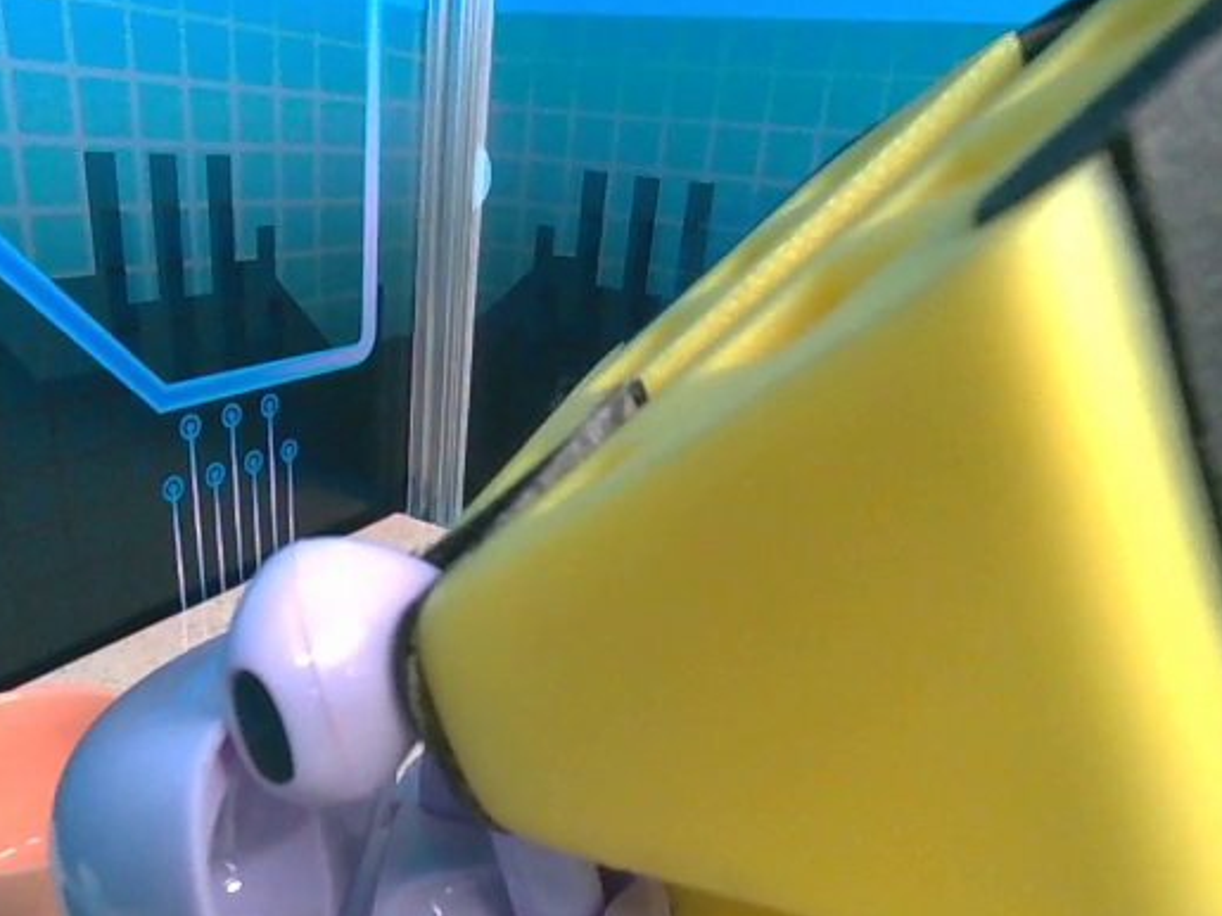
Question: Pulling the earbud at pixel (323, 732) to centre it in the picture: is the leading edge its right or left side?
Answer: right

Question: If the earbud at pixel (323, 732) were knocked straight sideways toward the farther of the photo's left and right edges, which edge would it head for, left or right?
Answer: right

